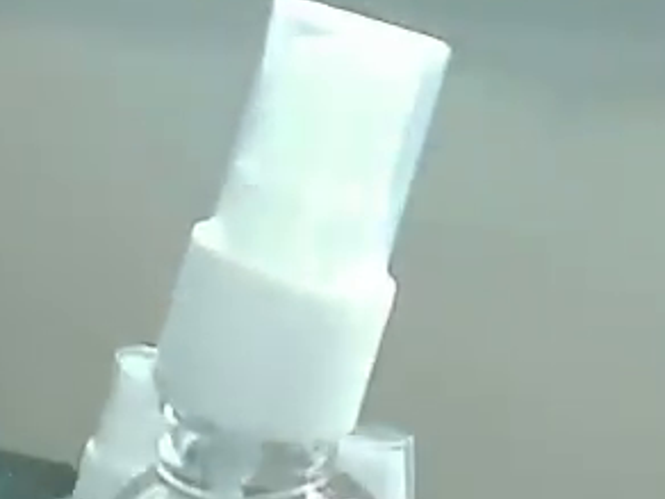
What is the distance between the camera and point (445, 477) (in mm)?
425

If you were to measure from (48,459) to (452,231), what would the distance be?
0.738 ft

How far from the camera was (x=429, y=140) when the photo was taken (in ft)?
1.306

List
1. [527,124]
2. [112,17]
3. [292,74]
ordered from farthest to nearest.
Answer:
[112,17]
[527,124]
[292,74]

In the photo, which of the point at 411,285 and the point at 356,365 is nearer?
the point at 356,365

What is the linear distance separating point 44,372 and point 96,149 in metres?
0.111

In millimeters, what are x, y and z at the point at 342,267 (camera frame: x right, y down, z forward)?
(1, 2, 98)

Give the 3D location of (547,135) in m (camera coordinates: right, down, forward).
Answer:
(0.078, -0.041, 0.385)

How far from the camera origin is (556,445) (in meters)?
0.408

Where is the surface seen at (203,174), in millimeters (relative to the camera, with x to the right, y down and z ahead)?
(-54, -31, 430)

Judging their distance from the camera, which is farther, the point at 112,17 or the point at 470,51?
the point at 112,17

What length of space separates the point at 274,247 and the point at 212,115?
33.2cm

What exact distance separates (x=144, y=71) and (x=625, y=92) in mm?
189

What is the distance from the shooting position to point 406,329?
417 mm

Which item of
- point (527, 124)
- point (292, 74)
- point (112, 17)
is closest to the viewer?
point (292, 74)

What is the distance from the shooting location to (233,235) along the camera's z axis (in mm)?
98

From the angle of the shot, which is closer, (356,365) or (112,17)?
(356,365)

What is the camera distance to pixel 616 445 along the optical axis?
1.317ft

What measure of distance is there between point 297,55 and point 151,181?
35.0 cm

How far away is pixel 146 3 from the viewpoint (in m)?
0.421

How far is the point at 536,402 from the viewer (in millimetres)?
407

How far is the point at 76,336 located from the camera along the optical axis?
0.465 meters
